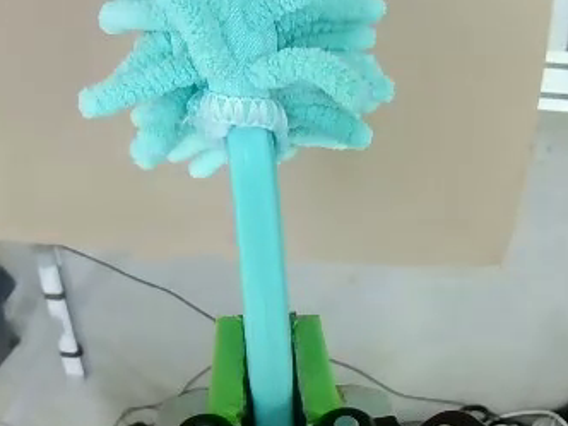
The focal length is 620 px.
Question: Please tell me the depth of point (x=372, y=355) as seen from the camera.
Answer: 1695 mm.

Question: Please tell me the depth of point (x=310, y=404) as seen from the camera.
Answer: 117 mm.

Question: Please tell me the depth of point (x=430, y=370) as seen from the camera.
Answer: 1708 mm.

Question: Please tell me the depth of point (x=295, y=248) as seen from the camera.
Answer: 489 mm.

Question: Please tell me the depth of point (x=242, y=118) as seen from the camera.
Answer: 112 mm.

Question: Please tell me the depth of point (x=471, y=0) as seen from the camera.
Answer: 381 mm.

